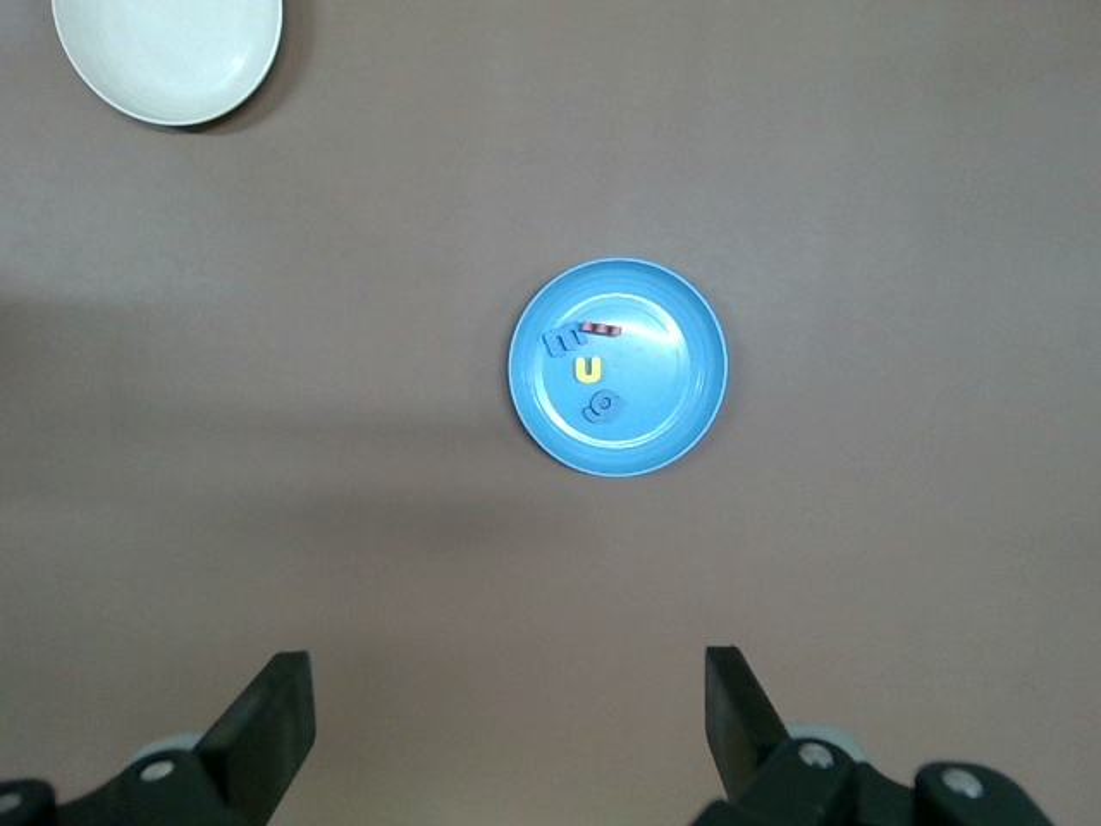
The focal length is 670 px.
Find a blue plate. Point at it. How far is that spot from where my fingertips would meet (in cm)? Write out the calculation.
Where the fingertips would meet: pixel (510, 658), depth ≈ 16.4 cm
Blue plate: pixel (616, 353), depth ≈ 61.7 cm
Forward = object depth - fingertip depth = 61.7 - 16.4 = 45.3 cm
Right of the fingertips ≈ 6.9 cm
Down from the fingertips ≈ -11.7 cm
Straight-line distance = √(forward² + right² + down²) = √(45.3² + 6.9² + (-11.7)²) = 47.3 cm
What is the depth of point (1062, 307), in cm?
61.3
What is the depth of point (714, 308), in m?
0.62
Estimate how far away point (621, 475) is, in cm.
61.1
